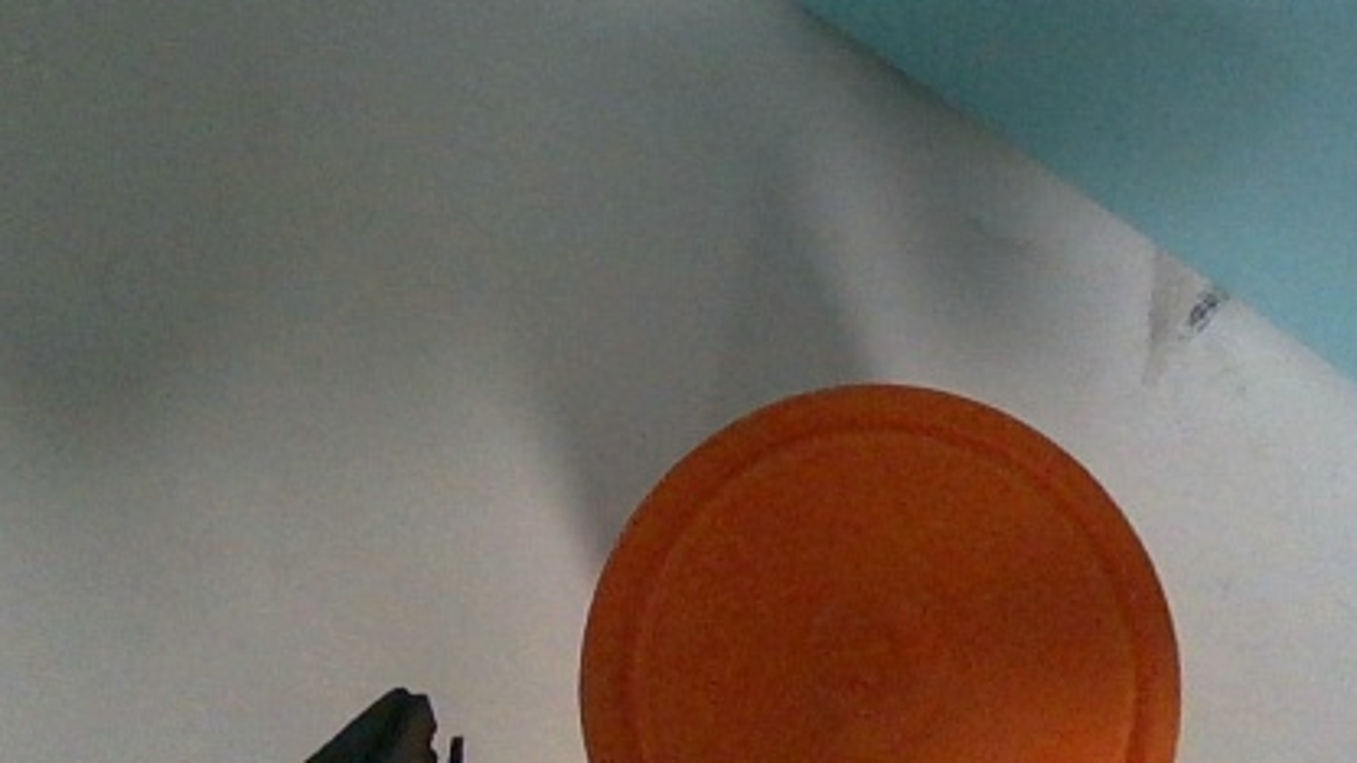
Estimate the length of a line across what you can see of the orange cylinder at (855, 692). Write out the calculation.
Actual size: about 4.6 cm
Endpoints: (582, 692), (1179, 692)
Size in pixels = 1179 - 582 = 597 px
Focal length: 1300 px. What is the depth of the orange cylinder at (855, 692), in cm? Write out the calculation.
Distance = focal length * actual size / size in pixels = 1300 * 4.6 / 597 = 10.0 cm
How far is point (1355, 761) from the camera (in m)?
0.183
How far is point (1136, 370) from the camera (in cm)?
19.3
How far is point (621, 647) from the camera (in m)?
0.101
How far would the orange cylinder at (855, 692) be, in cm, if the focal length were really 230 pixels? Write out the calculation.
Distance = focal length * actual size / size in pixels = 230 * 4.6 / 597 = 1.8 cm
